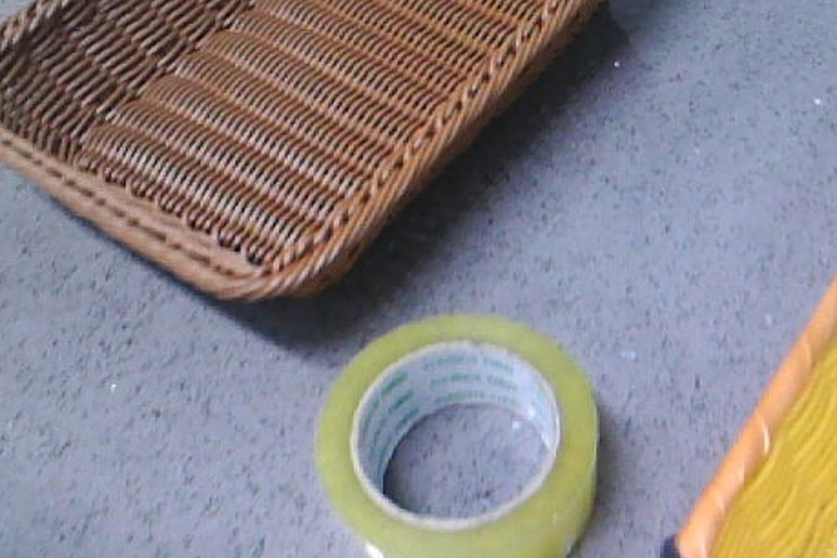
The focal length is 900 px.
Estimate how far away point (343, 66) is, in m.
0.51
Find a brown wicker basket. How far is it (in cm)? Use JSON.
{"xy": [239, 126], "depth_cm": 48.7}
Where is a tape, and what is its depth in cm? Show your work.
Position in the image: (433, 363)
Opposite edges: (318, 457), (595, 457)
Size in pixels = 595 - 318 = 277 px
True size ≈ 10.6 cm
Distance = focal length * true size / size in pixels = 900 * 10.6 / 277 = 34.4 cm
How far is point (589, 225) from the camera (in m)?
0.45
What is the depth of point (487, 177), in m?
0.47
